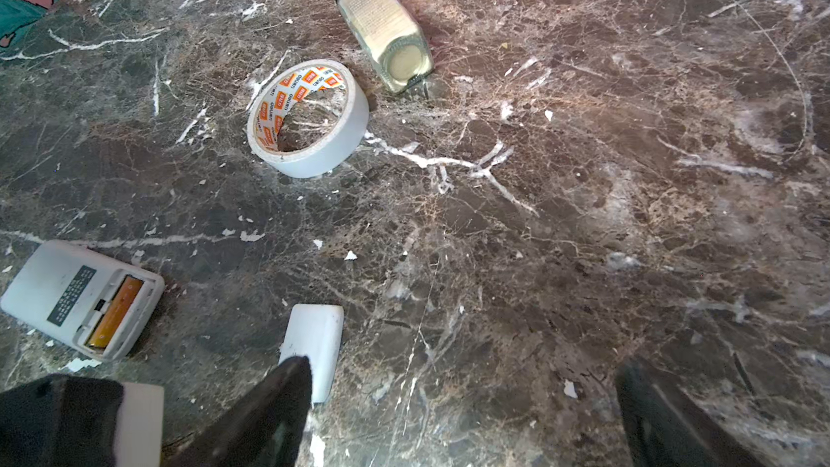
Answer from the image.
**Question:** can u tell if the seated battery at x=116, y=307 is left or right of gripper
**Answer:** Should be left.

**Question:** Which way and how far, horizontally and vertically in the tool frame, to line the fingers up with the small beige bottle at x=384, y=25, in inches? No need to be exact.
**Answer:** You'd move 2 inches to the left and 3 inches up.

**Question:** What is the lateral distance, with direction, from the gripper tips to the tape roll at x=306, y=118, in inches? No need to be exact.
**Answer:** About 5 inches to the left.

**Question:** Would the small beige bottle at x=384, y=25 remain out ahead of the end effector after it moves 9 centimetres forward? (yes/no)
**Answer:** Yes.

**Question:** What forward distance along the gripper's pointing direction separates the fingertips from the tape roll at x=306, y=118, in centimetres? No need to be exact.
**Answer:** Approximately 22 centimetres.

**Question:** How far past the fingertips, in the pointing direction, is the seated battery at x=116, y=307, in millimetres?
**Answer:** Roughly 110 millimetres ahead of the tips.

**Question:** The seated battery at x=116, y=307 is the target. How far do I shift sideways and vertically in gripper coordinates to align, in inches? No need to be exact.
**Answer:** The in-plane displacement from the gripper axis to the seated battery at x=116, y=307 amounts to 9 inches to the left and 3 inches down.

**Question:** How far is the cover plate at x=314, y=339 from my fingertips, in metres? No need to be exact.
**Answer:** That's about 0.14 metres.

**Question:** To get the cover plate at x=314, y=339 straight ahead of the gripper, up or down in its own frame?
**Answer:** In gripper coordinates, pointing straight at the cover plate at x=314, y=339 requires the gripper to move down.

